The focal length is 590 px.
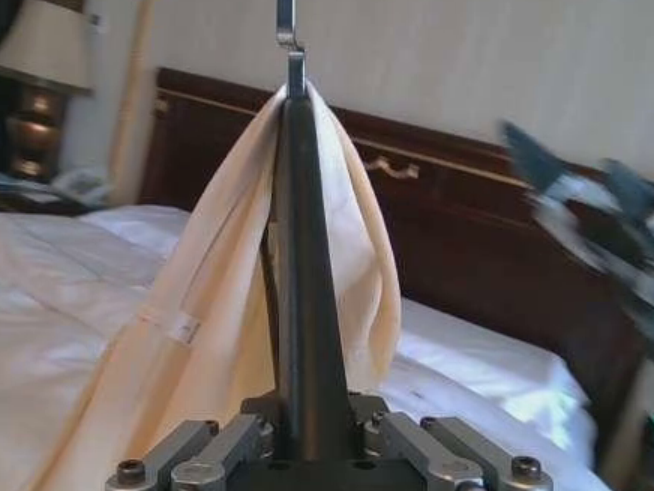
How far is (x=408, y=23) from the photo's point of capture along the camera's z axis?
6.500 feet

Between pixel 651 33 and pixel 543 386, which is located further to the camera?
pixel 651 33

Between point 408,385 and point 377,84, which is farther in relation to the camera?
point 377,84

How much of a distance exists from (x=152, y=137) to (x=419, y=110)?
109.2cm

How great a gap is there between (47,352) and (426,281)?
1.26 metres

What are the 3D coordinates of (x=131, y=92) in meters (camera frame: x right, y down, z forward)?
(-0.843, -0.658, 2.506)

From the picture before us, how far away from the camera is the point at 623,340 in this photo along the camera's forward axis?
170.4 centimetres

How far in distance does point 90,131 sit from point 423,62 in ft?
5.06

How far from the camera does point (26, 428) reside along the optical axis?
0.78 metres

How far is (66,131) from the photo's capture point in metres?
2.71

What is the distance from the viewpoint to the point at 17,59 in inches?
89.68

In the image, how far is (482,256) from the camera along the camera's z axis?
1.87 metres

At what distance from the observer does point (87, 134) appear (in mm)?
2640

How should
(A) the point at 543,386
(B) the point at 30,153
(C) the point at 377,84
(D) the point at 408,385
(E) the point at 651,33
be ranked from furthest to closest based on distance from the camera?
(B) the point at 30,153, (C) the point at 377,84, (E) the point at 651,33, (A) the point at 543,386, (D) the point at 408,385

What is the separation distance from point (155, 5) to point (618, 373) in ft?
7.13

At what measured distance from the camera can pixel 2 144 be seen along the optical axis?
3.44 metres

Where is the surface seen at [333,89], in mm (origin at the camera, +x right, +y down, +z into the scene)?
(19, -544, 2102)

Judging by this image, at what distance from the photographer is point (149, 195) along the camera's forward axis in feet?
7.91

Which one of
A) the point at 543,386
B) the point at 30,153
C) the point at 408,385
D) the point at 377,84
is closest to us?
the point at 408,385

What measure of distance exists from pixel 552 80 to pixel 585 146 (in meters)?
0.22

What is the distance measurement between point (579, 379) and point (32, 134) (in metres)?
2.25

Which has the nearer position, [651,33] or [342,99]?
[651,33]

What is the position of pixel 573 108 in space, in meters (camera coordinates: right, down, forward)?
(0.708, -0.392, 1.784)
